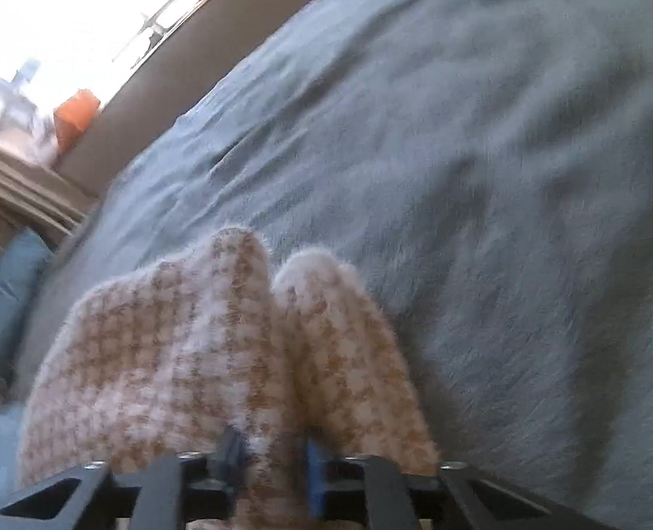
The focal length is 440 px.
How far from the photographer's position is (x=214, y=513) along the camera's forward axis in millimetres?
81

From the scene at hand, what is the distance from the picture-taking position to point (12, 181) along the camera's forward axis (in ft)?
4.491

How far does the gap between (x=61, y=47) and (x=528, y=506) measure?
2642 millimetres

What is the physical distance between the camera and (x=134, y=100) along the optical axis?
65.64 inches

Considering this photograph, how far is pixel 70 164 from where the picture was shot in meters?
1.725

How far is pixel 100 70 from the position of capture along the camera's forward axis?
1.995 meters

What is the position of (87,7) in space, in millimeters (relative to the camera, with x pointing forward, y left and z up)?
(1786, 1179, 1428)

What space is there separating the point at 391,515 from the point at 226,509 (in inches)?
1.46

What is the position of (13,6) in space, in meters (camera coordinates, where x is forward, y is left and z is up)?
(1.398, 1.368, 1.298)

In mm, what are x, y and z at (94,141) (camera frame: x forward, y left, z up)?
(1699, 993, 584)

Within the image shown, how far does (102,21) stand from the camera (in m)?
1.849

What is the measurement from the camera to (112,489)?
74 millimetres

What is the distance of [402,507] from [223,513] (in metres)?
0.039

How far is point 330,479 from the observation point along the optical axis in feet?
0.303

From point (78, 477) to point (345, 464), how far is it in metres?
0.061

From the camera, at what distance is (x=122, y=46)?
1.943 metres
